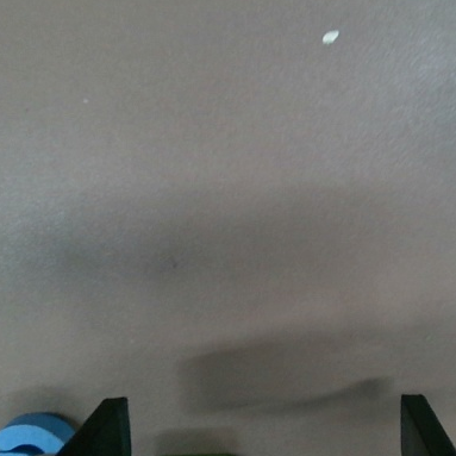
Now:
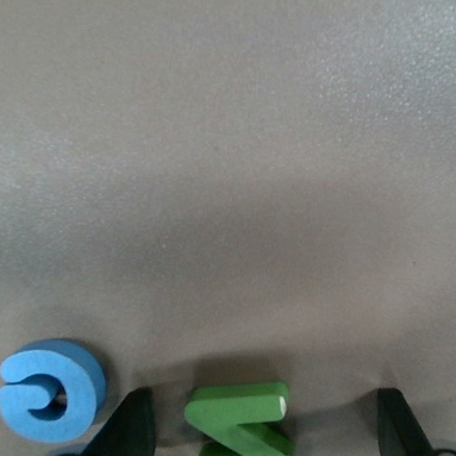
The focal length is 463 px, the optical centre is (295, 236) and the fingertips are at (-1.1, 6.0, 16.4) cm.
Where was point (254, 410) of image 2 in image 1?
out of view
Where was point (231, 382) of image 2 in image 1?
[187, 454]
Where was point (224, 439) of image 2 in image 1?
out of view
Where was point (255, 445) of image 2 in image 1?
out of view
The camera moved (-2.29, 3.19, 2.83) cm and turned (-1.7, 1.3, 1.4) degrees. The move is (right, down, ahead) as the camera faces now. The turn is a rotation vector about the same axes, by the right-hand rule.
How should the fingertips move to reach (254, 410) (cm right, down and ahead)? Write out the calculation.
Match in image 1: out of view, so can't triangulate
Depth by eye: about 14.1 cm
Right of the camera = (x - centre x) * depth / focal length = (254 - 295) * 14.1 / 463 = -1.2 cm
Down from the camera = (y - centre y) * depth / focal length = (410 - 236) * 14.1 / 463 = 5.3 cm
From the fingertips = (right, down, depth) - fingertips = (-1.2, 5.3, 14.1) - (-1.1, 6.0, 16.4) = (-0.1, -0.7, -2.3) cm
If I closed now, would that point be between the fingertips? yes
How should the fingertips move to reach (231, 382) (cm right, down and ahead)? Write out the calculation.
Match in image 1: (187, 454)
Lens distortion: small
Without the rotation = (187, 454) rotated by (1.7, -1.3, -1.4) degrees = (183, 441)
Shift in y = 441 - 382 = 59 px
Pixels from centre = 441 - 236 = 205 px
Depth = (focal length * move down - pixels from centre * move ahead) / shift = (463 * 3.19 - 205 * 2.83) / 59 = (1476.97 - 580.15) / 59 = 896.82 / 59 = 15.2 cm
Right of the camera = (x - centre x) * depth / focal length = (231 - 295) * 15.2 / 463 = -2.1 cm
Down from the camera = (y - centre y) * depth / focal length = (382 - 236) * 15.2 / 463 = 4.8 cm
From the fingertips = (right, down, depth) - fingertips = (-2.1, 4.8, 15.2) - (-1.1, 6.0, 16.4) = (-1.0, -1.2, -1.2) cm
If I closed now, would that point be between the fingertips? maybe
